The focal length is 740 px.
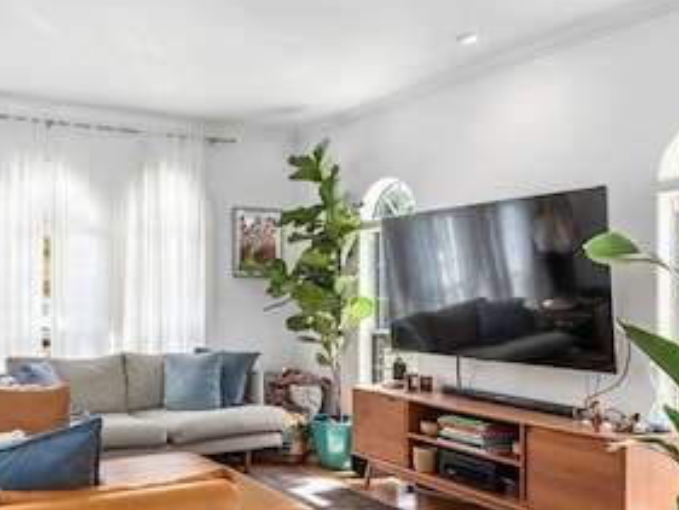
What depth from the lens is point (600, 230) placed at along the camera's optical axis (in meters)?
3.86

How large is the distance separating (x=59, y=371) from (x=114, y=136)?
1.86 meters

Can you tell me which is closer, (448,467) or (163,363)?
(448,467)

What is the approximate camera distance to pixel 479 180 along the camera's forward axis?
4.84 m

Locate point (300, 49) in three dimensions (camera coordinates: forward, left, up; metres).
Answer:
(4.36, 0.25, 1.19)

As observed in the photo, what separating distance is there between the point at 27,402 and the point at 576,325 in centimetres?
278

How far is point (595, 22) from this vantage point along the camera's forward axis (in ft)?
13.6

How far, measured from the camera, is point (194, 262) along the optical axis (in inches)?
229

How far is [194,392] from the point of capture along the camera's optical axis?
5.08 metres

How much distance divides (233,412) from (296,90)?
2.27 metres

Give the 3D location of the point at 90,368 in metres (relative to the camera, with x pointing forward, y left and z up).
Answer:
(4.91, 1.74, -0.79)

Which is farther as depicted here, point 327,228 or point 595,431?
point 327,228

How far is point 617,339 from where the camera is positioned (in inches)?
160

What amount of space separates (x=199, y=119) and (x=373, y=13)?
2.49 metres

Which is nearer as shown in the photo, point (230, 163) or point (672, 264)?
point (672, 264)

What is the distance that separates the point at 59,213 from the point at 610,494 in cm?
388

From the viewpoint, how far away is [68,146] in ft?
17.3

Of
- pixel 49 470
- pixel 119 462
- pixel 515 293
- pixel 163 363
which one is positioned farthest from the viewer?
pixel 163 363

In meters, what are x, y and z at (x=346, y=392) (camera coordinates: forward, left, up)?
(5.96, -0.02, -1.10)

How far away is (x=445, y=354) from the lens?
475cm

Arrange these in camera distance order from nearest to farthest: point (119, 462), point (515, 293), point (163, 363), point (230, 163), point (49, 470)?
1. point (49, 470)
2. point (119, 462)
3. point (515, 293)
4. point (163, 363)
5. point (230, 163)

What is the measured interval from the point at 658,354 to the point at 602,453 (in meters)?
0.60

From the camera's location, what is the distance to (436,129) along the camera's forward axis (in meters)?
5.16
